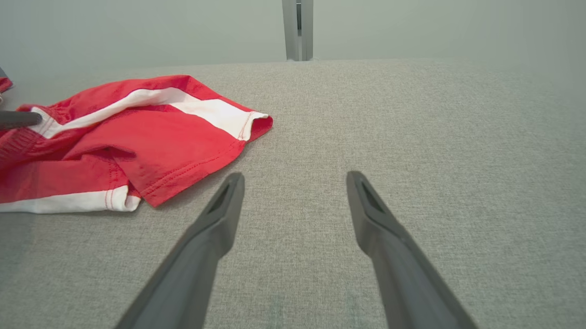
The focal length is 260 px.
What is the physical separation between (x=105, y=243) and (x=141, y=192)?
0.048 metres

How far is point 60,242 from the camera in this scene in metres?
0.201

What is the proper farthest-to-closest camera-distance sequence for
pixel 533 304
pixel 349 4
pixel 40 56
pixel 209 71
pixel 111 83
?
1. pixel 40 56
2. pixel 349 4
3. pixel 209 71
4. pixel 111 83
5. pixel 533 304

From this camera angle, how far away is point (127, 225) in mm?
208

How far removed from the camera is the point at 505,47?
26.81 inches

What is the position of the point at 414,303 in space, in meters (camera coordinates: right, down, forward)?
(0.029, 0.033, 0.062)

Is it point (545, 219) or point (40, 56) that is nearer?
point (545, 219)

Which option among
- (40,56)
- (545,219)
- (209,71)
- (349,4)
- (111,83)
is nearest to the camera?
(545,219)

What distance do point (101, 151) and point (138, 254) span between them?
0.328 ft

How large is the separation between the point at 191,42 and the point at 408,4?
1.926 ft

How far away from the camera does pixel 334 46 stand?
71.4 centimetres

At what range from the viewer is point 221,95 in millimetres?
341

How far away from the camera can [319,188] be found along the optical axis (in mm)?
224

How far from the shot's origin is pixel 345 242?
19.3 centimetres

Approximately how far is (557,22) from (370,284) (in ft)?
2.922

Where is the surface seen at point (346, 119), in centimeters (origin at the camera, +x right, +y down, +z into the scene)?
(6.1, -5.1, 29.0)

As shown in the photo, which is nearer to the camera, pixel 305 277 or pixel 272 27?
pixel 305 277

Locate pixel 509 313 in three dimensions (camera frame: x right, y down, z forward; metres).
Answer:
(0.136, 0.094, 0.160)

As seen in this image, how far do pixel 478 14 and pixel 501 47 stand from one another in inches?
5.03

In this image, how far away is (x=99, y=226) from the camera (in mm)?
209

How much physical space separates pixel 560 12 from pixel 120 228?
1.007 metres

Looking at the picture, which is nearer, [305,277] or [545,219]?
[305,277]

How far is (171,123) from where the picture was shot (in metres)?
0.251
